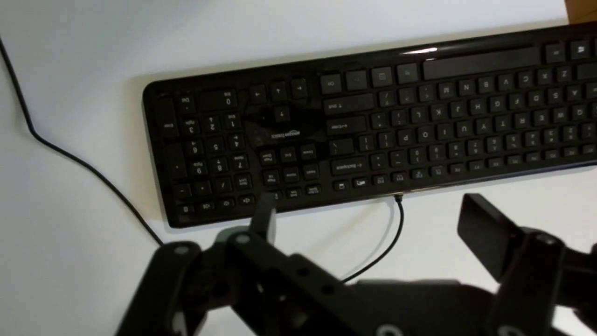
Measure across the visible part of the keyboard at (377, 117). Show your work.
Real size ≈ 13.6 cm
Endpoints: (368, 52), (389, 194)
Apparent size = √((389 − 368)² + (194 − 52)²) = 144 px
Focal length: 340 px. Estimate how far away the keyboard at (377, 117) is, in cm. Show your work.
Distance = focal length × real size ÷ apparent size = 340 × 13.6 ÷ 144 = 32.1 cm
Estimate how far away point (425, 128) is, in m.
0.324
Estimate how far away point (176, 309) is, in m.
0.085
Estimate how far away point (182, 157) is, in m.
0.314
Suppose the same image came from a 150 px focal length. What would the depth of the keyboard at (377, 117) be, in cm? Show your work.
Distance = focal length × real size ÷ apparent size = 150 × 13.6 ÷ 144 = 14.2 cm
